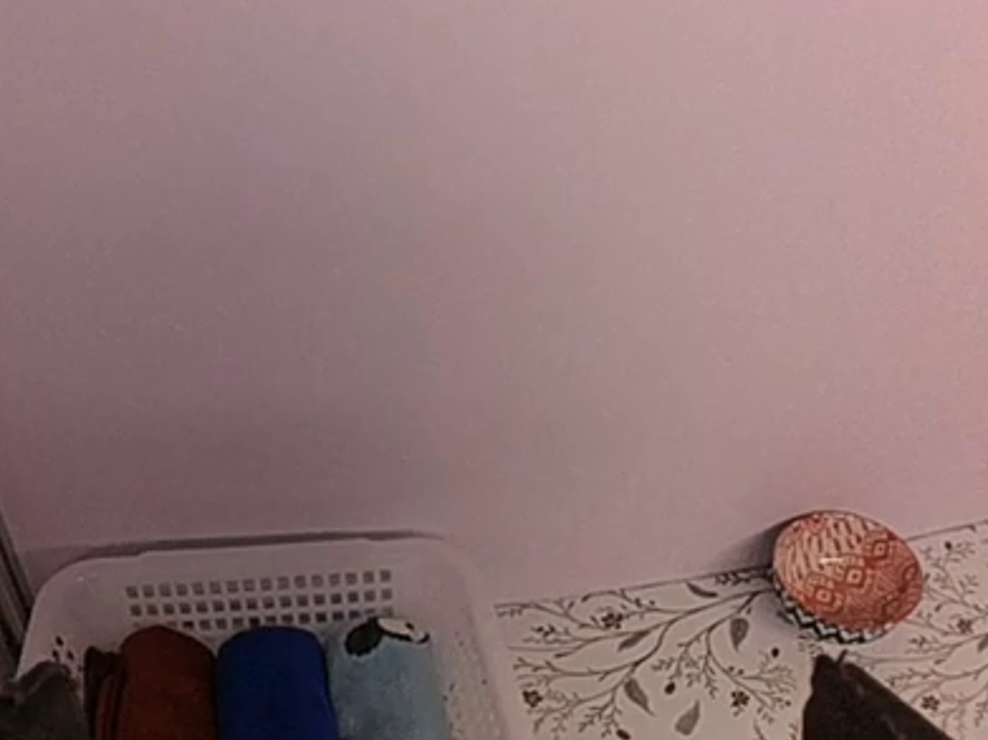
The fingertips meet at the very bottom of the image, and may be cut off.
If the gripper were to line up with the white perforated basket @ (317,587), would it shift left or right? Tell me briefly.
Hmm, left.
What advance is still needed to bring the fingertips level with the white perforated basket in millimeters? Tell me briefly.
About 305 mm.
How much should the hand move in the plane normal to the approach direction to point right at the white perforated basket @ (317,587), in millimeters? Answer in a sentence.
It's 76 mm left and 289 mm down in the gripper's frame.
